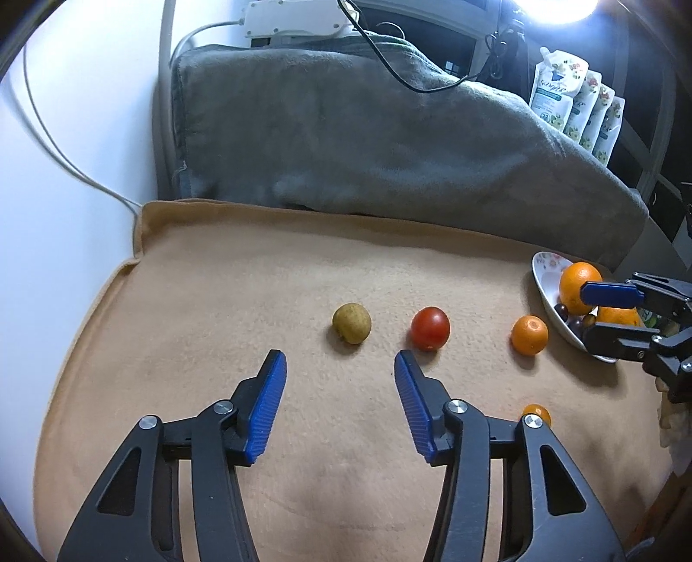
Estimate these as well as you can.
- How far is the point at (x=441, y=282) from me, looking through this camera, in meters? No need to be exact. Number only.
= 0.25
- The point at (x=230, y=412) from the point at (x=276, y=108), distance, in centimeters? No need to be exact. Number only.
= 25
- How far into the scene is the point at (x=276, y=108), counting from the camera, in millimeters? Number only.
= 209
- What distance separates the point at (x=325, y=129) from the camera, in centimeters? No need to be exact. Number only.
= 22
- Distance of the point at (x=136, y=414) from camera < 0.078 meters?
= no
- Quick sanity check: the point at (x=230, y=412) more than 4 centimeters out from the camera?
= yes
